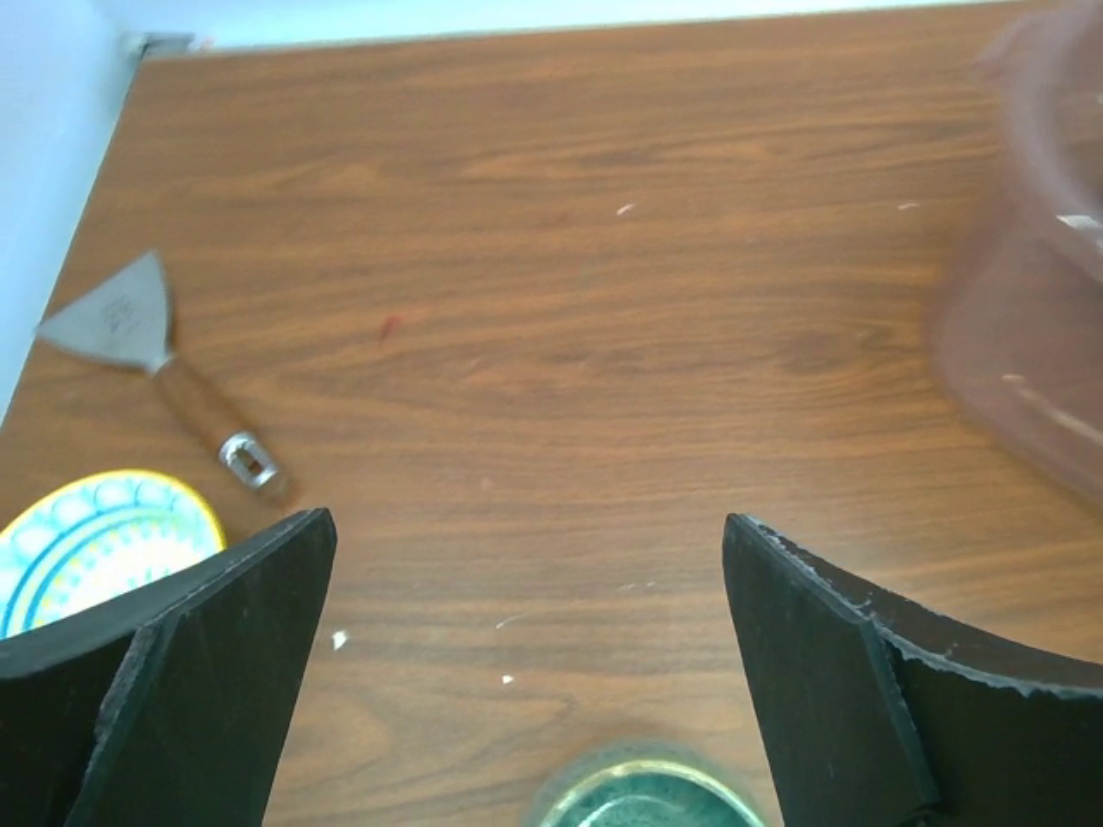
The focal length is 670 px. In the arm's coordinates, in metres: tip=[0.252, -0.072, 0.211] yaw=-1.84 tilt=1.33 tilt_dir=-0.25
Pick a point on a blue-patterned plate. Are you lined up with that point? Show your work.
Blue-patterned plate: at (109, 533)
Where the gripper would land if it went straight down: (569, 663)
Error right in the image ≈ -0.233 m
Error up in the image ≈ 0.059 m
Image right, in the arm's axes = (cos(yaw), sin(yaw)) = (cos(-1.84), sin(-1.84)) = (-0.266, -0.964)
Image up, in the arm's axes = (-sin(yaw), cos(yaw)) = (0.964, -0.266)
Move = error right × image right + error up × image up = -0.233 × (-0.266, -0.964) + 0.059 × (0.964, -0.266) = (0.119, 0.209) m
Target = tip + move = (0.252, -0.072) + (0.119, 0.209) = (0.371, 0.137) m
Length of the move = √(0.119² + 0.209²) = 0.241 m
Lined up (within 0.02 m)? 0.241 ≥ 0.02, so no
